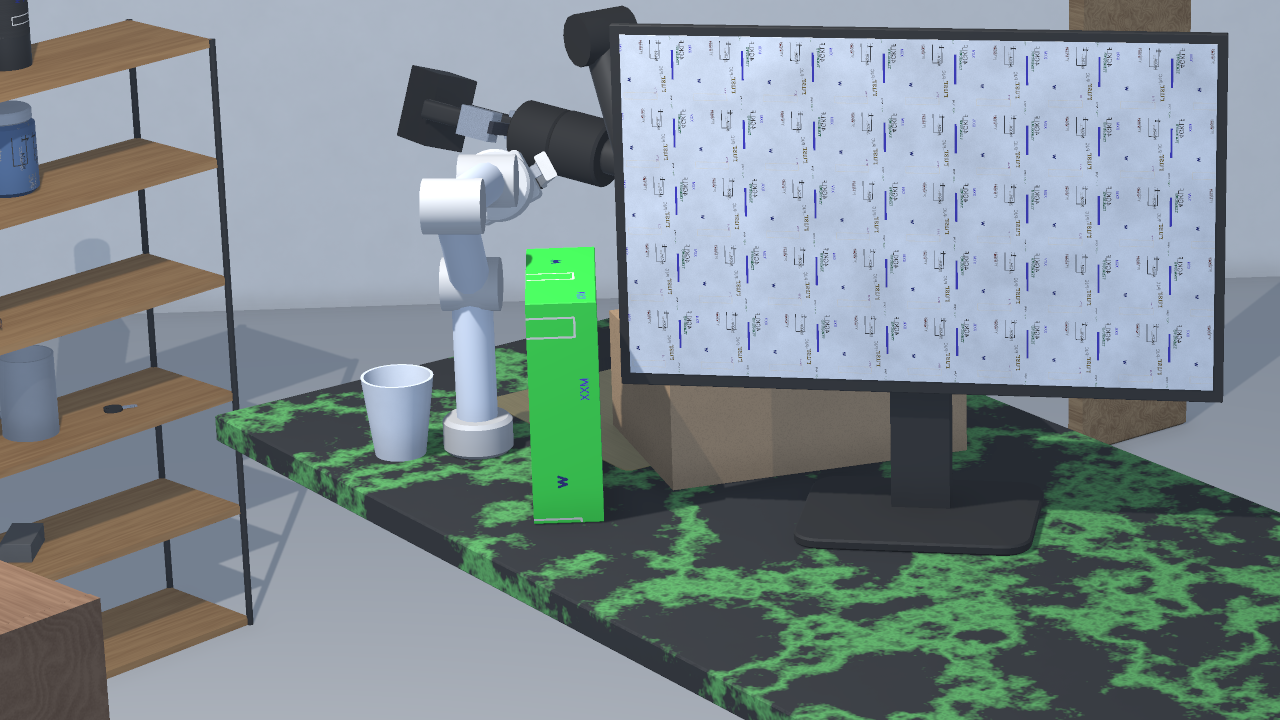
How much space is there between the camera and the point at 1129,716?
345.5 cm

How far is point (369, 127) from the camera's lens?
21.635ft

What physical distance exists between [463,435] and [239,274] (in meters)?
2.641

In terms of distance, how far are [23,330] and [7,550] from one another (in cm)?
29.6

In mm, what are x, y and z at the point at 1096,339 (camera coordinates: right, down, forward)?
(416, -19, 3803)

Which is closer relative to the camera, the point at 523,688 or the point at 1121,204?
the point at 1121,204

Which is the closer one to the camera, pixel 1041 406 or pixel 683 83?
pixel 683 83

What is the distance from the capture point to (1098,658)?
357.2 centimetres

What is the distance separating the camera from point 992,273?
380.1 centimetres

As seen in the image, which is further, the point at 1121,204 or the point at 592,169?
the point at 592,169

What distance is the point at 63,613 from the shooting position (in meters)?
3.197

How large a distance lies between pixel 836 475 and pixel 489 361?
1.174 ft

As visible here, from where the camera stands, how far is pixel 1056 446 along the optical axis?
13.363ft

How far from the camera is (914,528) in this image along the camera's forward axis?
12.626 ft

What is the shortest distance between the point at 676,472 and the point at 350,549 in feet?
5.747

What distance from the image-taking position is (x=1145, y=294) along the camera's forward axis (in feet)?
12.405

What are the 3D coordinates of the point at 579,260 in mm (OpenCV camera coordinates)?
(-57, -94, 3966)
